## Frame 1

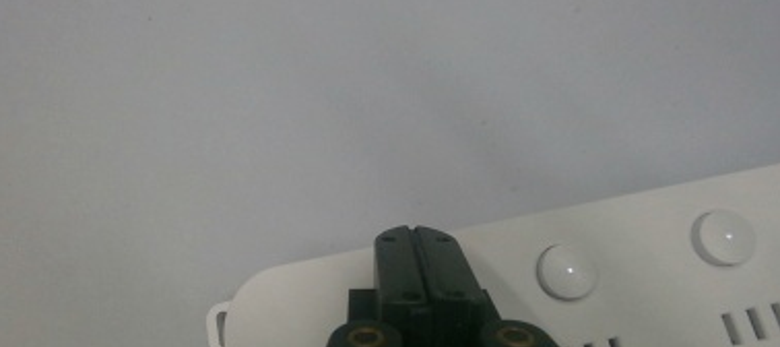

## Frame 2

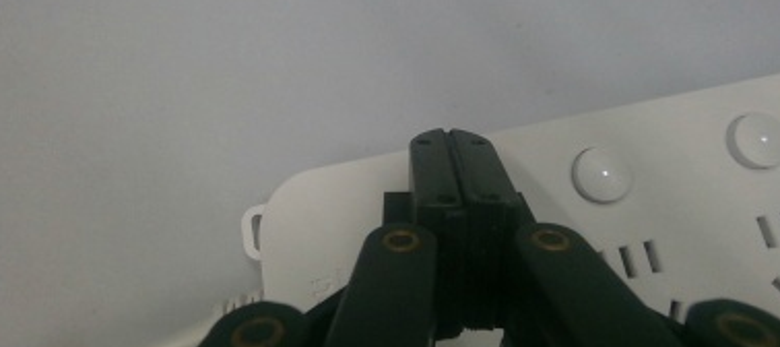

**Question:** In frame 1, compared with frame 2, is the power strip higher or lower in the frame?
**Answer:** lower

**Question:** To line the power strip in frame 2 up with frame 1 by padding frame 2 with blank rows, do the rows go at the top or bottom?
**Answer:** top

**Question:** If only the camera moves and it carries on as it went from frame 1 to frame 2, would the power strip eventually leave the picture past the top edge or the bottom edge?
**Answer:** the top edge

